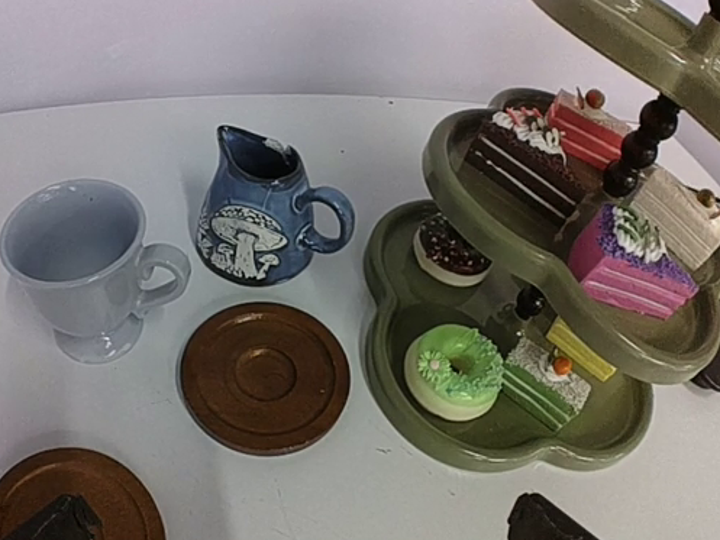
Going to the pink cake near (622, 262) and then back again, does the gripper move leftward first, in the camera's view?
No
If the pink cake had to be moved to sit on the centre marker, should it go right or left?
Left
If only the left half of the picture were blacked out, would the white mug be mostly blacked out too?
Yes
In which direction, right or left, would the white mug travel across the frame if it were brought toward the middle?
Right
